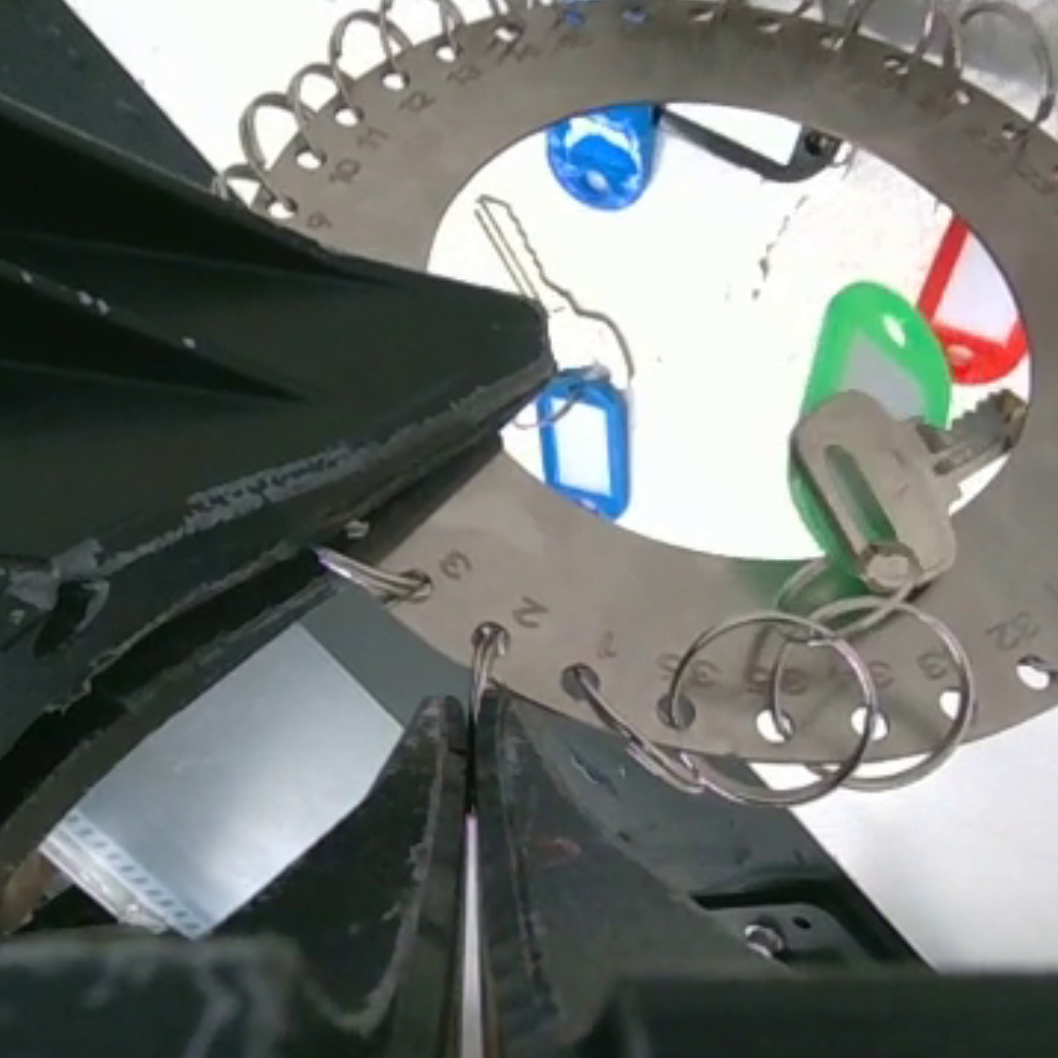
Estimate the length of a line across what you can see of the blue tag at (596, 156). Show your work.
Physical span ≈ 2.1 cm
Opposite edges: (549, 156), (652, 156)
Span in pixels = 652 - 549 = 103 px
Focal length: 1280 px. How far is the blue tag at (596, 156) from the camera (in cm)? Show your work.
Depth = focal length × physical span / span in pixels = 1280 × 2.1 / 103 = 26.1 cm
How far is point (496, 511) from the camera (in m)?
0.173
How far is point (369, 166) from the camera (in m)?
0.188
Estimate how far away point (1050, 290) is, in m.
0.184
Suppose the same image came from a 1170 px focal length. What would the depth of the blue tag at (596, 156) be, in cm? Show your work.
Depth = focal length × physical span / span in pixels = 1170 × 2.1 / 103 = 23.9 cm
